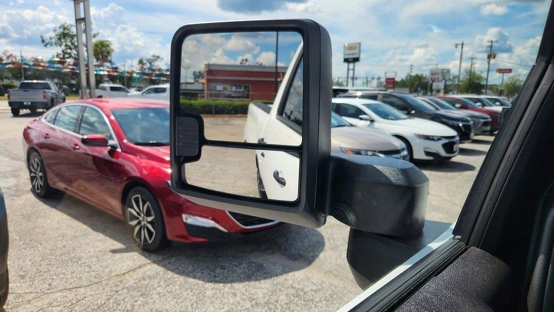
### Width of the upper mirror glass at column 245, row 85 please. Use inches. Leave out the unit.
7.1

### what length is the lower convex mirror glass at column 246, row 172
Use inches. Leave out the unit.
6.8

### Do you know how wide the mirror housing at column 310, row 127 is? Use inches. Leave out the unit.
8.2

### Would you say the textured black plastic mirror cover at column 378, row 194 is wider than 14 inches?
No.

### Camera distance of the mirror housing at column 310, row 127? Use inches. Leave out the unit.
24.4

